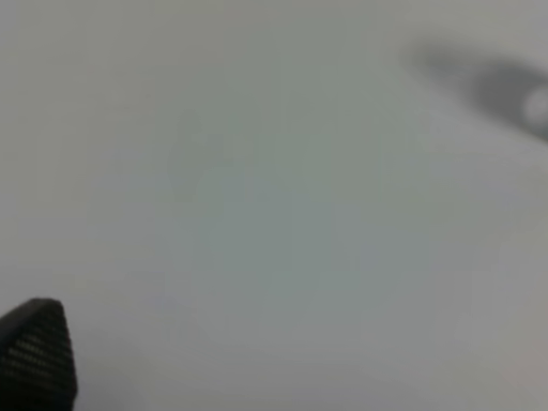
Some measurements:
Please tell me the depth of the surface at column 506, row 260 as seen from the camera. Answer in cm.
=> ~37 centimeters
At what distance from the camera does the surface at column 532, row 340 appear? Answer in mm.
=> ~345 millimeters
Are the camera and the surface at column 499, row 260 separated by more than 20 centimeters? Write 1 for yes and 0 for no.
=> 1
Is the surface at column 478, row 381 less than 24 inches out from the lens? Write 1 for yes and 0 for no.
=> 1
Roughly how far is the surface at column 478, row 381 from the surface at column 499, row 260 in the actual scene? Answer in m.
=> ~0.07 meters
